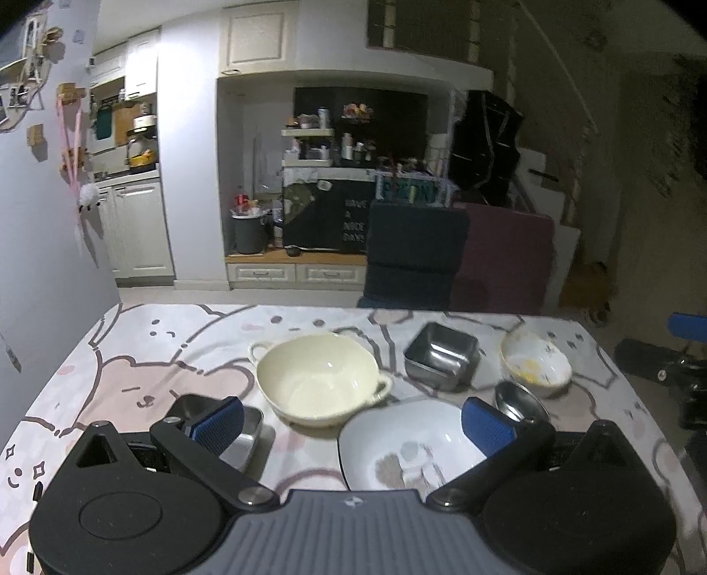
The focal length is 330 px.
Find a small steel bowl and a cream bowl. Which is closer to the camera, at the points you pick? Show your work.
Small steel bowl: at (519, 403), depth: about 46.7 cm
Cream bowl: at (318, 381), depth: about 52.9 cm
Depths: 46.7 < 52.9
Closer to the camera: small steel bowl
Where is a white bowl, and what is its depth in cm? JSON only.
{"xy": [535, 363], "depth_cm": 58.2}
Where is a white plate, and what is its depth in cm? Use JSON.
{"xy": [407, 447], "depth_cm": 42.7}
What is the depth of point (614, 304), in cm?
240.3
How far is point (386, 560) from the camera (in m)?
0.043
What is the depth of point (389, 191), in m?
1.973
